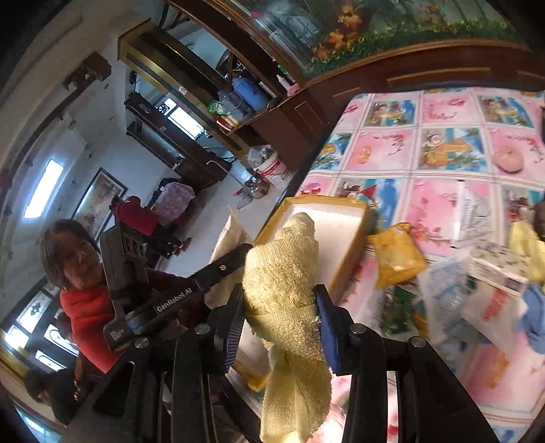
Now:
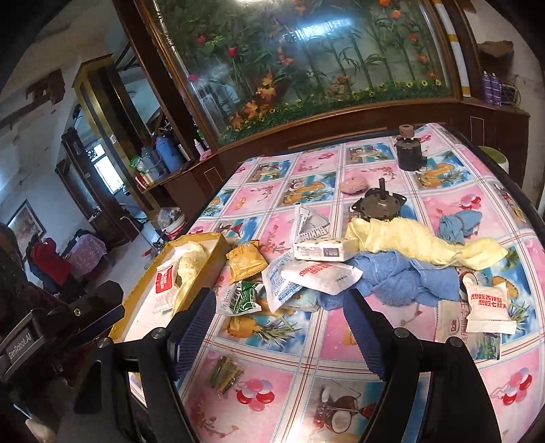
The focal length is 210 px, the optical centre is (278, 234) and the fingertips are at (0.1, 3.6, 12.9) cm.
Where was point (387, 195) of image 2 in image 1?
out of view
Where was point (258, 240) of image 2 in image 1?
[408, 221]
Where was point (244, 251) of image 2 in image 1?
[396, 242]
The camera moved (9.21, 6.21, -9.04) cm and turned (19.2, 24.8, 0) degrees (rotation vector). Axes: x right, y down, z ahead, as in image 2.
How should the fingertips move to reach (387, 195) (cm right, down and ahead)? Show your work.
Match in image 1: out of view, so can't triangulate
Estimated depth: about 26.0 cm
Right of the camera: about 15.1 cm
Down from the camera: about -5.4 cm
Offset = (right, down, depth) - fingertips = (15.1, -5.4, 26.0) - (0.1, 3.6, 12.9) = (15.0, -9.0, 13.1) cm
Would closing now pinch that exact spot? no
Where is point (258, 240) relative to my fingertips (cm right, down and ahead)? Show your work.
Match in image 1: (408, 221)
Lens distortion: large, but it has little effect on this depth
With the camera's turn undone = (408, 221) rotated by (-19.2, -24.8, 0) degrees = (305, 291)
Shift in y = 291 - 240 = 51 px
Pixels from centre = 291 - 234 = 57 px
Depth = (focal length * move down - pixels from centre * move ahead) / shift = (210 * 6.21 - 57 * (-9.04)) / 51 = (1304.1 - (-515.28)) / 51 = 1819.38 / 51 = 35.7 cm
Right of the camera = (x - centre x) * depth / focal length = (258 - 278) * 35.7 / 210 = -3.4 cm
Down from the camera = (y - centre y) * depth / focal length = (240 - 234) * 35.7 / 210 = 1.0 cm
Offset = (right, down, depth) - fingertips = (-3.4, 1.0, 35.7) - (0.1, 3.6, 12.9) = (-3.5, -2.6, 22.8) cm
Would closing now pinch that exact spot? no
